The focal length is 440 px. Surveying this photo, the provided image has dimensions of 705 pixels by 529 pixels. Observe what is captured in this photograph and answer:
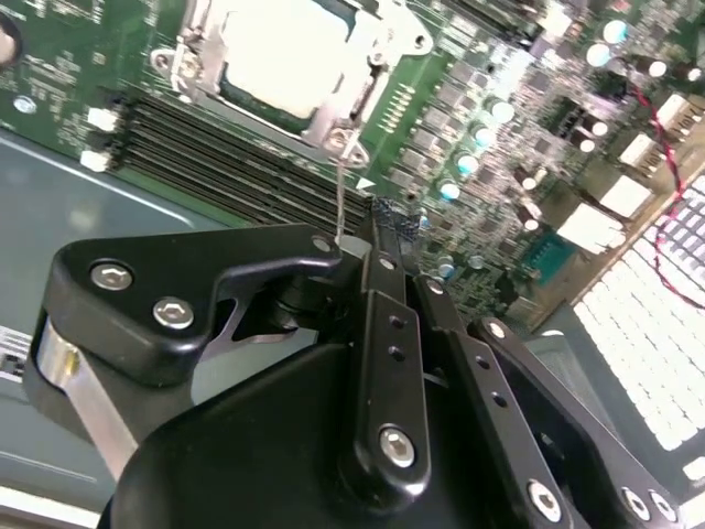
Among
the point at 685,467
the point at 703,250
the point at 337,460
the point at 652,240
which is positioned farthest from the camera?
the point at 652,240

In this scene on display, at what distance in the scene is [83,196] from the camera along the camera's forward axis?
19.6cm

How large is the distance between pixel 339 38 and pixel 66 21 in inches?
4.48

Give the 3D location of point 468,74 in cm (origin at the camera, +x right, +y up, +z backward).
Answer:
(4.9, 7.7, -17.9)

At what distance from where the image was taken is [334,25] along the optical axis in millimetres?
170

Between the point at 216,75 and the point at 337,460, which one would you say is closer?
the point at 337,460

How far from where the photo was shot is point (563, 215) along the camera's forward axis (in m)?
0.192

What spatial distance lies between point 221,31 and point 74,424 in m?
0.153

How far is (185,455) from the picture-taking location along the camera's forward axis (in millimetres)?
55

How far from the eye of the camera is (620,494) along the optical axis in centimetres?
7.7

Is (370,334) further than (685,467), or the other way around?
(685,467)

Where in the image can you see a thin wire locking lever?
(340, 187)

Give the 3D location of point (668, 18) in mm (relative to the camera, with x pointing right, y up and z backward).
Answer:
(126, 97, -172)

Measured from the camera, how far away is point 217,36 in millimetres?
174

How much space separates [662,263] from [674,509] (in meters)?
0.116

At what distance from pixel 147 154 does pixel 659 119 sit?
0.224 meters

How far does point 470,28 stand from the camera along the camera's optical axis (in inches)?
6.89

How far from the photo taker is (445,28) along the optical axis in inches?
6.90
